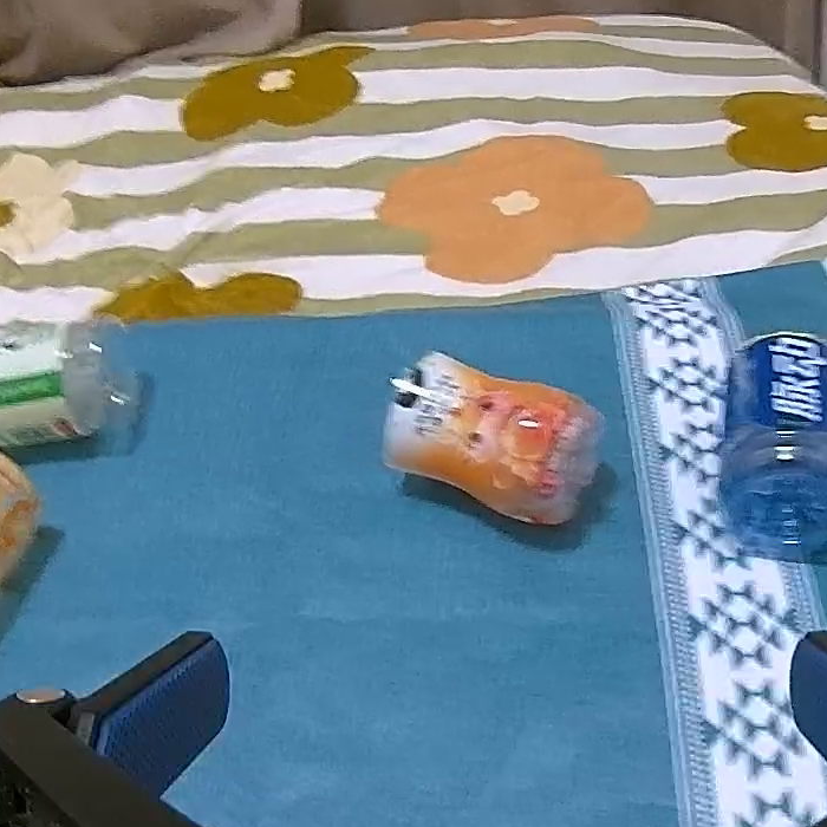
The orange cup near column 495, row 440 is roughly 5 centimeters across.
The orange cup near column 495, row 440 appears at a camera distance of 37 centimeters.
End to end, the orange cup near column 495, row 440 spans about 10 centimeters.
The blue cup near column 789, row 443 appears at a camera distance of 35 centimeters.
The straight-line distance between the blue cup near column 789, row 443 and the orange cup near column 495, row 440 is 12 centimeters.
